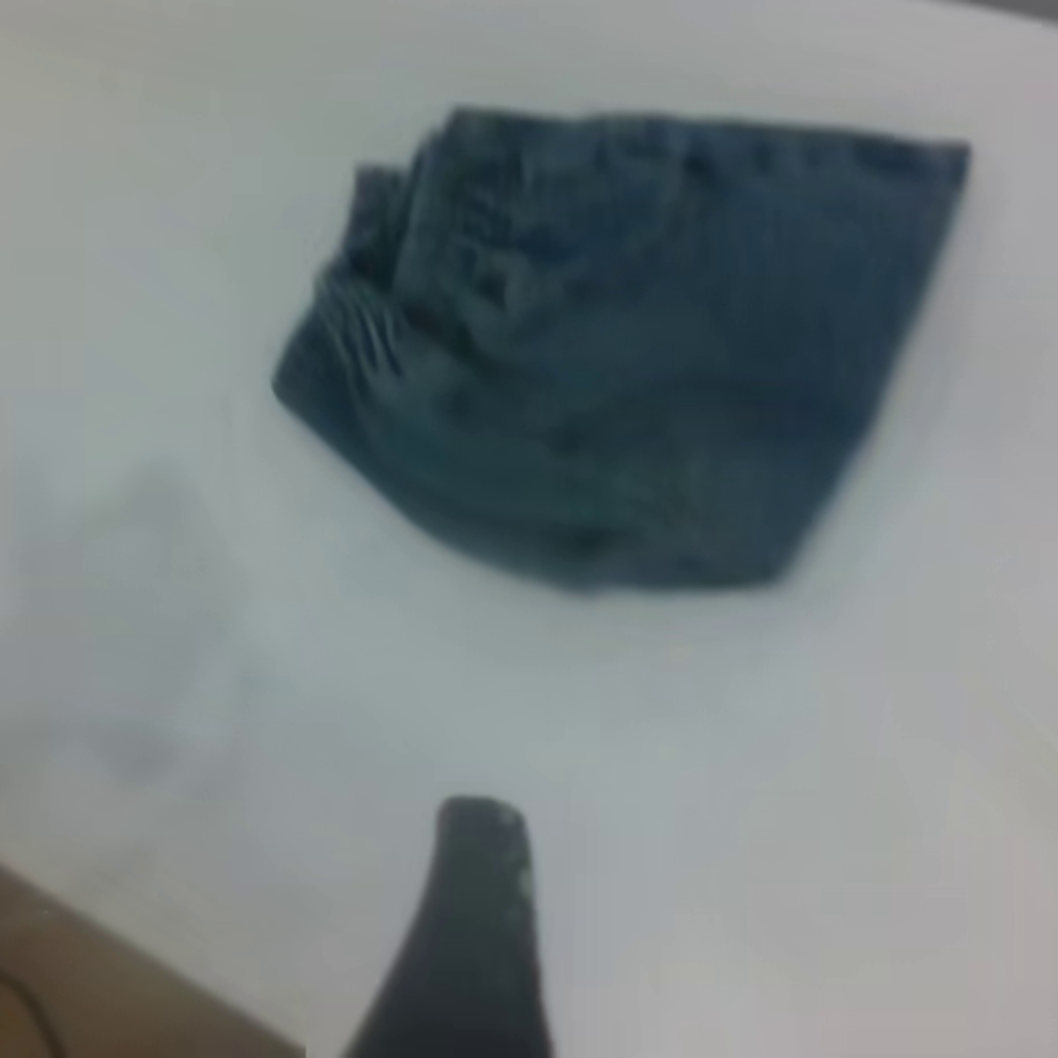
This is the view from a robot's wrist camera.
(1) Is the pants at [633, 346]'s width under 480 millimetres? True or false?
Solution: True.
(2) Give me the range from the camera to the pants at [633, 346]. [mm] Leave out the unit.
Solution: 593
